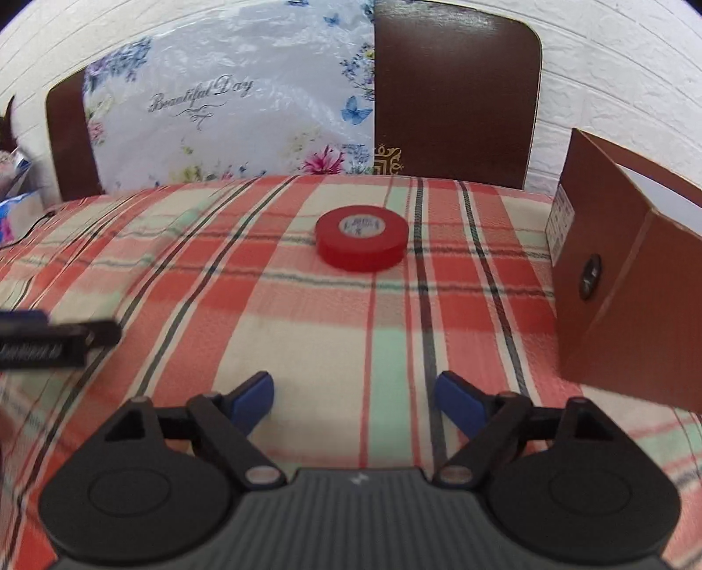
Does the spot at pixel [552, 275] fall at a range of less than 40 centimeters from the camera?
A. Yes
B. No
A

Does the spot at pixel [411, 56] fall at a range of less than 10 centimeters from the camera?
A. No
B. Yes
A

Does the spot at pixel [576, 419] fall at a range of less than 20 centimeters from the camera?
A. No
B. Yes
B

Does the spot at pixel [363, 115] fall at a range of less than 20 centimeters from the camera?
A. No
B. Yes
A

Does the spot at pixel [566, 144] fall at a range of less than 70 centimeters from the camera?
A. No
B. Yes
B

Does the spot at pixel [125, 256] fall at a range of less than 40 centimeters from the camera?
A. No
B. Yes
B

